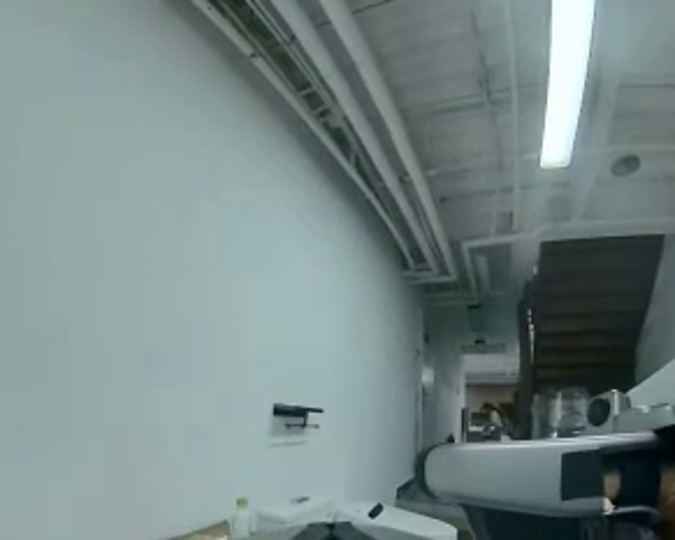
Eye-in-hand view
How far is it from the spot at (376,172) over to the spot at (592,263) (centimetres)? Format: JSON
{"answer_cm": 238}

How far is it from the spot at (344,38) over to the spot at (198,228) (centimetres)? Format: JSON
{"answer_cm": 98}

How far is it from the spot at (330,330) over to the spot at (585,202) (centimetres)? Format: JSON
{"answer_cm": 224}

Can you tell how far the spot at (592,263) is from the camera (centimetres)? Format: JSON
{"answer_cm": 308}

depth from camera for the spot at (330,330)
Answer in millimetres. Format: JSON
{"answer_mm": 1931}

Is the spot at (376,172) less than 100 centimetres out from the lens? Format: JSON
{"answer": false}

